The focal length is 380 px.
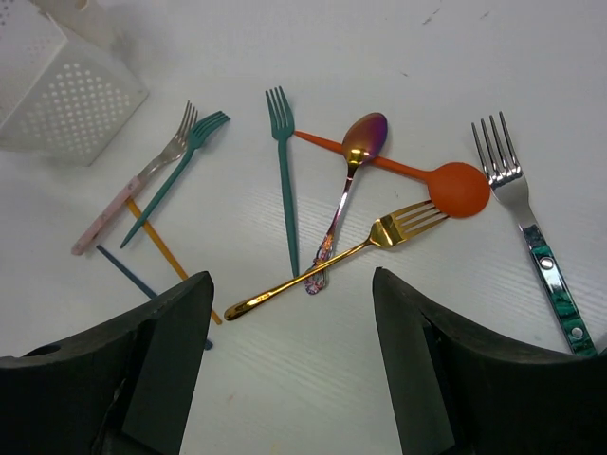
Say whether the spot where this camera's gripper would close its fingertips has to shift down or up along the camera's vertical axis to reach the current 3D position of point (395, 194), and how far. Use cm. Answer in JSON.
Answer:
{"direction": "up", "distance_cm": 4.8}

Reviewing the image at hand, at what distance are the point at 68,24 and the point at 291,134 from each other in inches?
9.69

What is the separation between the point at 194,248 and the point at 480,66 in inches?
11.67

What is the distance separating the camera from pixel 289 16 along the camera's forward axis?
37.3 cm

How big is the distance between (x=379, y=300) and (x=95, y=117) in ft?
1.31

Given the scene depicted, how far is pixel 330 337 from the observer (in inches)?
11.91

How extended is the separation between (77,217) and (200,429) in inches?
11.05

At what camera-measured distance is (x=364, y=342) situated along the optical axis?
0.29m

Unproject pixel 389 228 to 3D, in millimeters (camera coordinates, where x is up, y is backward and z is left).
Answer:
(1, -283, -63)

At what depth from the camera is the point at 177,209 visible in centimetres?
38.2

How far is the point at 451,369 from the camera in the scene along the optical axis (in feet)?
0.23

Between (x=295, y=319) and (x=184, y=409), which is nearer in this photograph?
(x=184, y=409)

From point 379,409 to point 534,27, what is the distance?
314mm

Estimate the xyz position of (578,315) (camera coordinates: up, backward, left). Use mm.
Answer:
(-54, -237, -174)

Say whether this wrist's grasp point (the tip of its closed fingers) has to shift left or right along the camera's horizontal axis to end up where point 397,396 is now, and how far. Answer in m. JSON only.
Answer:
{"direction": "right", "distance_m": 0.033}

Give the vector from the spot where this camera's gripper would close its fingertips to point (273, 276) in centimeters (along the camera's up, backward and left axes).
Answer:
(-2.1, -18.1, 2.3)

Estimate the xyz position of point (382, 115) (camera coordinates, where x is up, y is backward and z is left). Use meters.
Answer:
(0.096, -0.313, -0.065)

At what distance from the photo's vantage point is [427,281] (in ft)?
0.93

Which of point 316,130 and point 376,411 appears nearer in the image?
point 376,411

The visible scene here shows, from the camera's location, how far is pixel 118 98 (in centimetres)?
40.6

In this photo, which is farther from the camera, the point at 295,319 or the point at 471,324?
the point at 295,319

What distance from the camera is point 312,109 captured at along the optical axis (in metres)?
0.34

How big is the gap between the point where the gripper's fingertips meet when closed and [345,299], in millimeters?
162

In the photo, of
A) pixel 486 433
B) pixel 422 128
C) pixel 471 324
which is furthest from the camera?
pixel 422 128

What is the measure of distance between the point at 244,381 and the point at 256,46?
1.063 feet

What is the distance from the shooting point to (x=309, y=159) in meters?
0.34

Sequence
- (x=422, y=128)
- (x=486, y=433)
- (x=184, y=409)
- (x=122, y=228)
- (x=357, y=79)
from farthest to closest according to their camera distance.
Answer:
(x=122, y=228)
(x=357, y=79)
(x=422, y=128)
(x=184, y=409)
(x=486, y=433)
